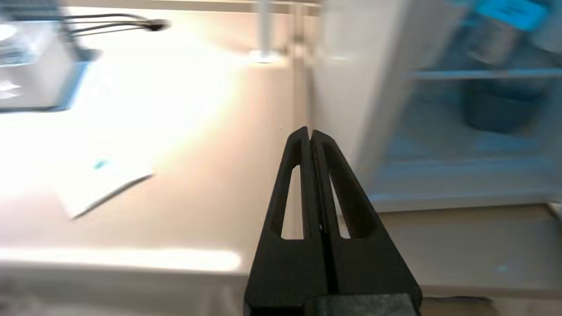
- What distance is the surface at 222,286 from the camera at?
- The camera is 0.485 metres from the surface at 222,286.
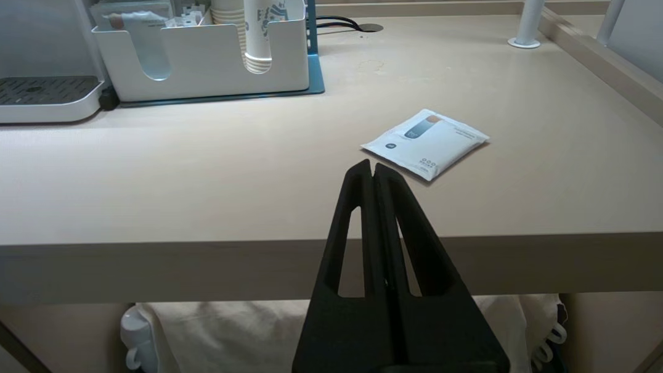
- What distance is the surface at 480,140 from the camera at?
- The camera is 0.476 metres from the surface at 480,140.
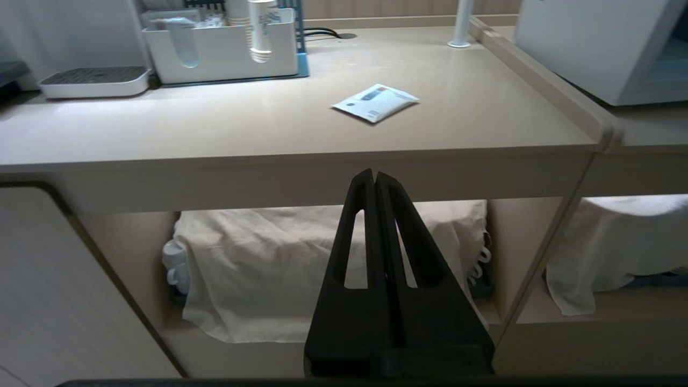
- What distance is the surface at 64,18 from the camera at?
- The camera is 0.670 metres from the surface at 64,18.
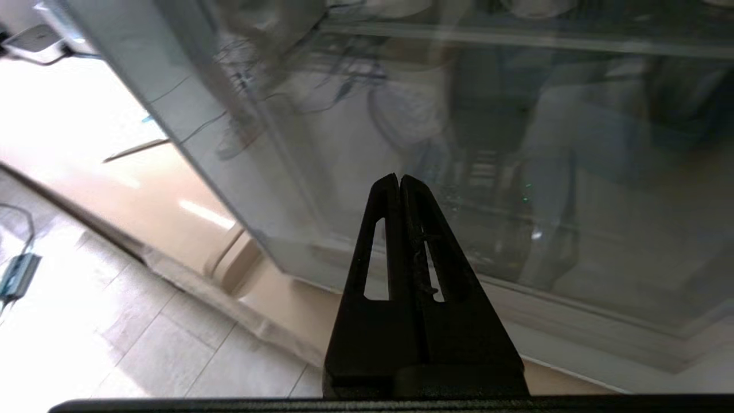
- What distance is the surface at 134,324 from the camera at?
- The camera is 1.273 metres from the surface at 134,324.
